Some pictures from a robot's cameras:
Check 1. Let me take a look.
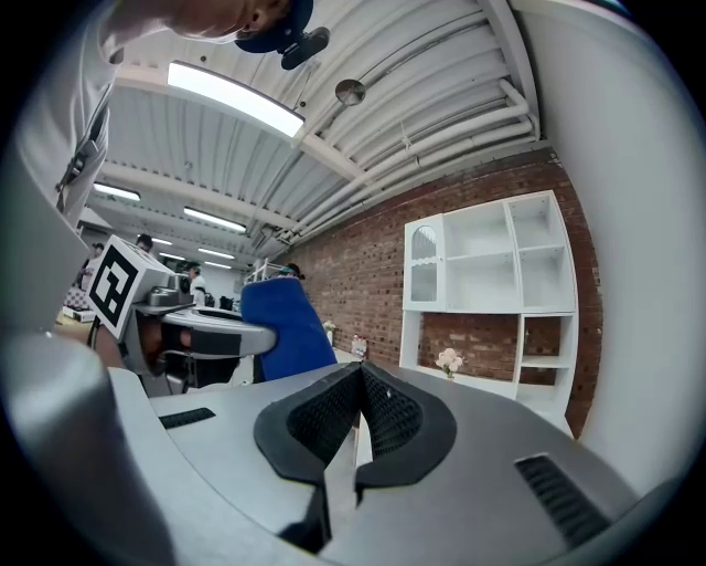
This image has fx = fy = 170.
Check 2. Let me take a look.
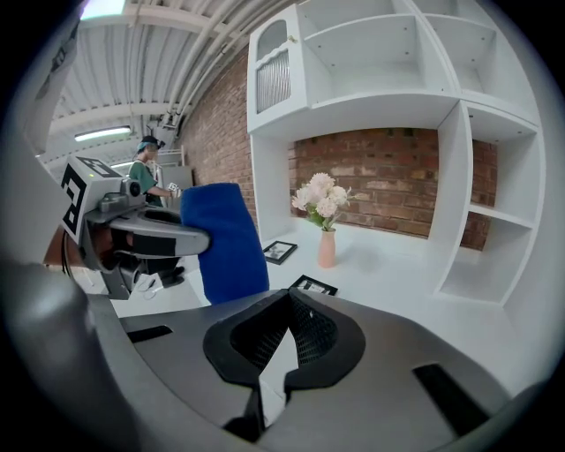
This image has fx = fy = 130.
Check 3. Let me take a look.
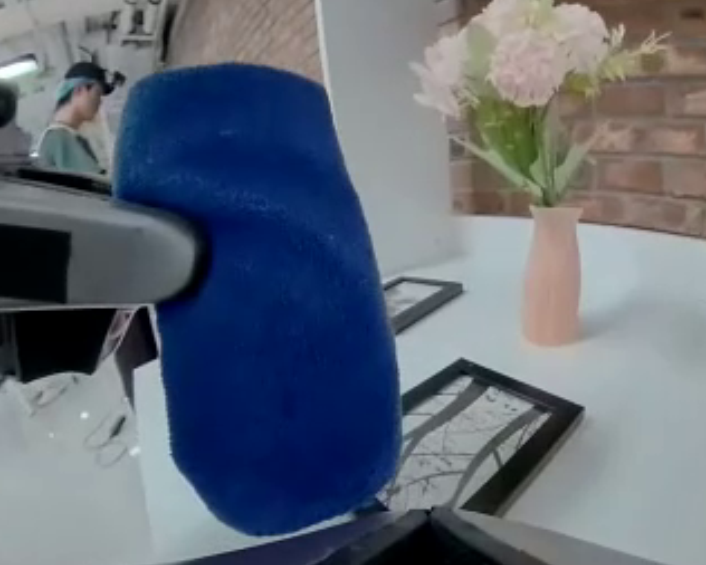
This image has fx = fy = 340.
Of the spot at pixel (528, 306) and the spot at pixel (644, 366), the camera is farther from the spot at pixel (528, 306).
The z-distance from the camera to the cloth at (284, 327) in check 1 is 0.15 m.
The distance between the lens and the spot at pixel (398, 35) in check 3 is 0.53 m.
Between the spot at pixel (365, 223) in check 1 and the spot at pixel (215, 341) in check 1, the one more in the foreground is the spot at pixel (215, 341) in check 1.
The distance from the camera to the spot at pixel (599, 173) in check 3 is 0.45 m.
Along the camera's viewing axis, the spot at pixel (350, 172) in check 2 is 0.59 m out.
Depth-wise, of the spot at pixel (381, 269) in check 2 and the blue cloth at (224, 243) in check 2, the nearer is the blue cloth at (224, 243) in check 2.
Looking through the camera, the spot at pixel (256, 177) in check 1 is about 1.94 m away.
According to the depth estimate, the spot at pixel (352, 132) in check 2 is 0.52 m from the camera.
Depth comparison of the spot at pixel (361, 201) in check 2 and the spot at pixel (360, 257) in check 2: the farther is the spot at pixel (361, 201) in check 2.
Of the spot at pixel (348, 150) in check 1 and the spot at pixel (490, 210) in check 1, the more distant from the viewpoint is the spot at pixel (348, 150) in check 1.
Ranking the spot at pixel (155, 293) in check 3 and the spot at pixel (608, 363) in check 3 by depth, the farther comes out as the spot at pixel (608, 363) in check 3.
